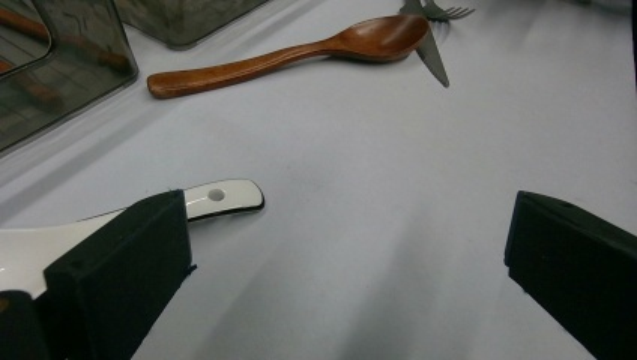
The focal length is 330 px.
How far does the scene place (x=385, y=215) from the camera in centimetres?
14.7

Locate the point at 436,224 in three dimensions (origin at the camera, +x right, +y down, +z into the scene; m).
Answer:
(0.054, 0.020, 0.147)

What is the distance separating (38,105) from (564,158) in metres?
0.269

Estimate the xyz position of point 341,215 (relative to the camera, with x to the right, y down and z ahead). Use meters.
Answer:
(0.011, 0.016, 0.144)

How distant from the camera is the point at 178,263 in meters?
0.079

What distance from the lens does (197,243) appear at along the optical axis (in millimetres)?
129

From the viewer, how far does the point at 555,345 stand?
121mm

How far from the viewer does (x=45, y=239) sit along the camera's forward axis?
4.54 inches

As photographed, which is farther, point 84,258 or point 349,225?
point 349,225

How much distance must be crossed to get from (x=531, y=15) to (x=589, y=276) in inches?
12.62

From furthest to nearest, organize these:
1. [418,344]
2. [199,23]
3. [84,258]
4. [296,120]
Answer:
[199,23], [296,120], [418,344], [84,258]

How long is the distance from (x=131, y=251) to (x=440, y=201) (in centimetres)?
13.3

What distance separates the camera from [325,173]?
158 mm

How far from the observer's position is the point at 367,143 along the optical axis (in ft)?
0.567

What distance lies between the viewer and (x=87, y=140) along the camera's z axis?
0.154 m

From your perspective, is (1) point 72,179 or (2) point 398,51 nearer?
(1) point 72,179

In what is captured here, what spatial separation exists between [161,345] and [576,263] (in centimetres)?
11.8
